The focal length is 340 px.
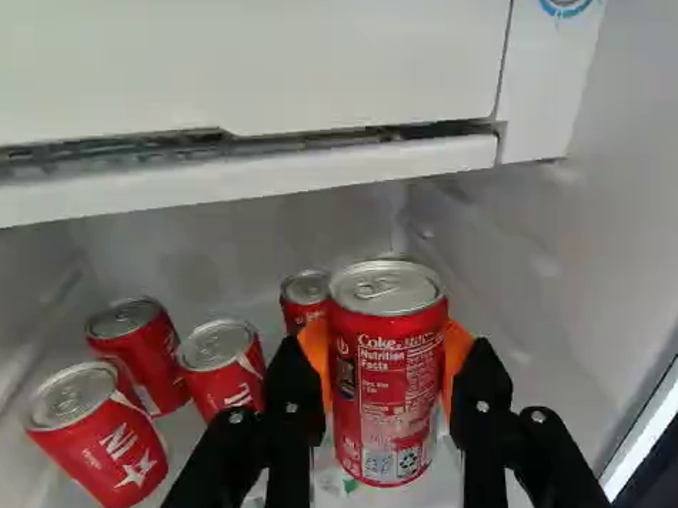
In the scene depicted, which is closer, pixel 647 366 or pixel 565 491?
pixel 565 491

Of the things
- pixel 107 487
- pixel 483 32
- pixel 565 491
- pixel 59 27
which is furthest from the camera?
pixel 107 487

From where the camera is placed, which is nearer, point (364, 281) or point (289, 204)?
point (364, 281)

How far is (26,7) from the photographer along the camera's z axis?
117 millimetres

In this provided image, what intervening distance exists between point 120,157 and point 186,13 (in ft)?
0.206

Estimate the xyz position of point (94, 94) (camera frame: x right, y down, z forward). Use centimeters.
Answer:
(-8.3, -5.5, 13.2)

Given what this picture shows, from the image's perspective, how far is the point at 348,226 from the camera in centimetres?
47.2

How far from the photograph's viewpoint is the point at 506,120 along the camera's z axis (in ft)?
0.553

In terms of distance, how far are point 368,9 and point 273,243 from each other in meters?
0.353

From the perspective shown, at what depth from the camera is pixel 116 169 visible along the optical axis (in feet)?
0.499

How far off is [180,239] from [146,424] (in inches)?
8.93

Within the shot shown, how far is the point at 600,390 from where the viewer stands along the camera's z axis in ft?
0.610

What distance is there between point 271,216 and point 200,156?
29.1cm

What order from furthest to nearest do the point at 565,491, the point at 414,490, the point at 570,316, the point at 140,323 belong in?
the point at 414,490 > the point at 140,323 > the point at 570,316 > the point at 565,491

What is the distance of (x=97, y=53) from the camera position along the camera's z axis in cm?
12.6

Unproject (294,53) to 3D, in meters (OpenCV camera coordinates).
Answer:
(-0.016, -0.077, 0.137)

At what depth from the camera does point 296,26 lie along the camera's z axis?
0.133 metres

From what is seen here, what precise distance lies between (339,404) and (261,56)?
0.151 m

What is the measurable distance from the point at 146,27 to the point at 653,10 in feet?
0.652

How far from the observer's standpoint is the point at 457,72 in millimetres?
152

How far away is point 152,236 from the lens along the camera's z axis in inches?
17.00

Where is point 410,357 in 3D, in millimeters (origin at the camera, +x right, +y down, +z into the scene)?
(30, 43, 136)
